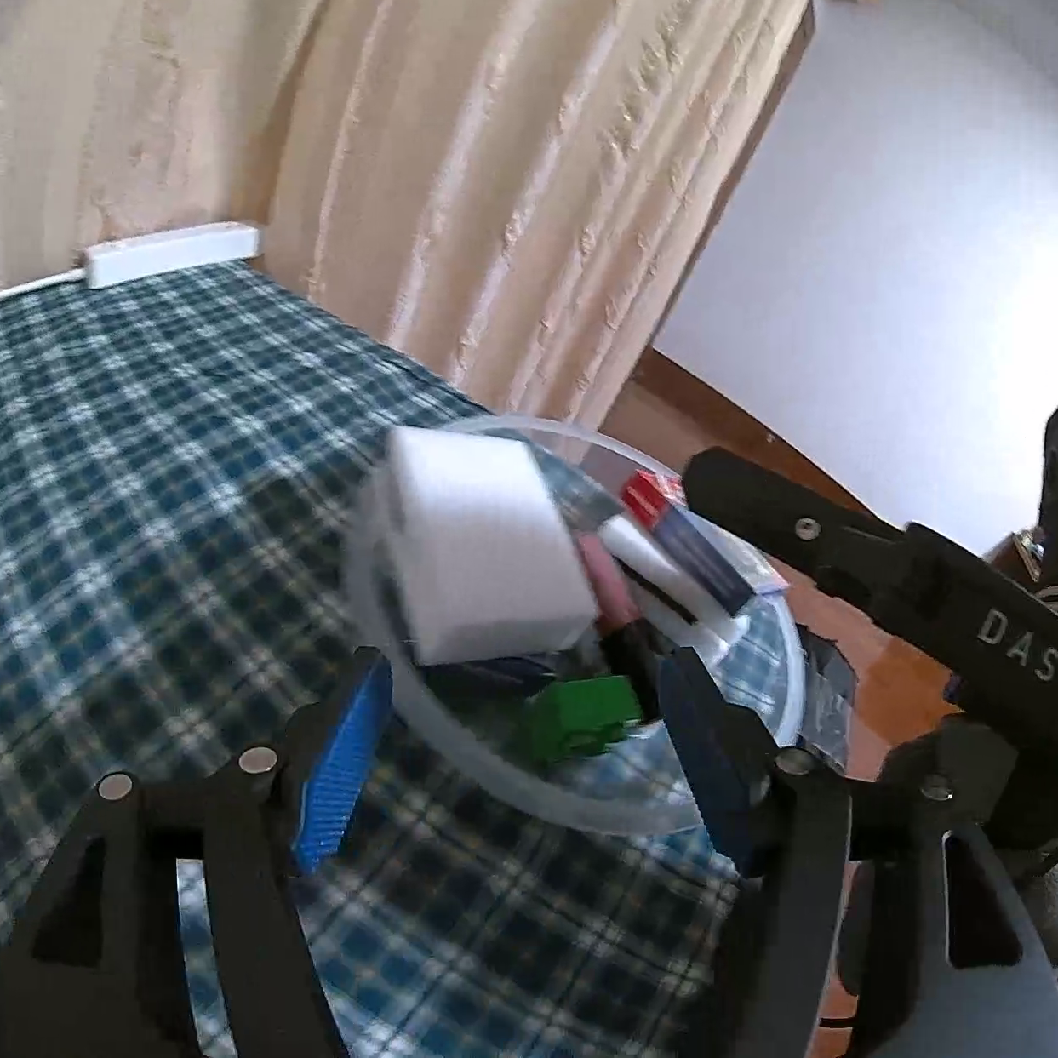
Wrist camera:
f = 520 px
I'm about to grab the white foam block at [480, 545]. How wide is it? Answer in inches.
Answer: The white foam block at [480, 545] has a width of 2.5 inches.
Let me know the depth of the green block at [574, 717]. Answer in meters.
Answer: The green block at [574, 717] is at a depth of 0.170 meters.
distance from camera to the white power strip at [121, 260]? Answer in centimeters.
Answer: The depth of the white power strip at [121, 260] is 30.0 centimeters.
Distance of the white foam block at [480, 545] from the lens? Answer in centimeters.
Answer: The distance between the lens and the white foam block at [480, 545] is 17.0 centimeters.
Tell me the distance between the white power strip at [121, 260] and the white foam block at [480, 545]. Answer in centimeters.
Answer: From the white power strip at [121, 260] to the white foam block at [480, 545] it is 41.3 centimeters.
